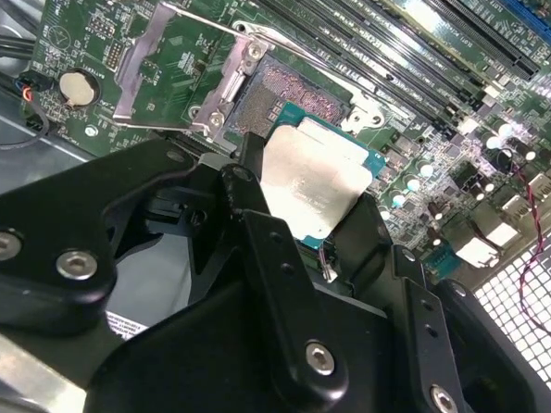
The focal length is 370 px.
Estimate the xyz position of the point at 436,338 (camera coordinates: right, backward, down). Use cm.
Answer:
(3.7, -8.3, 3.0)

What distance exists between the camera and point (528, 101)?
0.690ft

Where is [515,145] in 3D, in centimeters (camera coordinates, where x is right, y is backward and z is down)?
(15.0, -22.5, -3.8)

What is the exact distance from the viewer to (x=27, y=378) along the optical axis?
5.6 centimetres

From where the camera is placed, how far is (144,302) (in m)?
0.187

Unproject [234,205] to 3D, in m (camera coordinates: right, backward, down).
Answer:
(-0.011, -0.095, 0.000)

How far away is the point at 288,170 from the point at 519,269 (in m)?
0.175

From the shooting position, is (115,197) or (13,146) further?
(13,146)

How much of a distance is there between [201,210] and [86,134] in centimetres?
17.2

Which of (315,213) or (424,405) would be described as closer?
(424,405)

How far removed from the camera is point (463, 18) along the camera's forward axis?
7.39 inches

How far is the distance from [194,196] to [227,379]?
2.13 inches

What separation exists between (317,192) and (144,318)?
107mm

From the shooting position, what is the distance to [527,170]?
0.742 feet

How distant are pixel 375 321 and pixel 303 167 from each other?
0.221 feet

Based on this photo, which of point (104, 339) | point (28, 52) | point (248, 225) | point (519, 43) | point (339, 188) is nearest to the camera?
point (104, 339)

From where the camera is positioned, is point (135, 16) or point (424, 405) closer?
point (424, 405)

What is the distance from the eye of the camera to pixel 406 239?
0.881 ft

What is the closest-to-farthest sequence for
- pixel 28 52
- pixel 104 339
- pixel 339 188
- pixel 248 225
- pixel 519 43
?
pixel 104 339 < pixel 248 225 < pixel 339 188 < pixel 519 43 < pixel 28 52

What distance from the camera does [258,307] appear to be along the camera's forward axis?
7.2 centimetres

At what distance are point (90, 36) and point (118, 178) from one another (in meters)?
0.164

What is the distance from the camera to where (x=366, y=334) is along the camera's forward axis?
0.083 m

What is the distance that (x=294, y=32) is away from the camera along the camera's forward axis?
0.197 meters
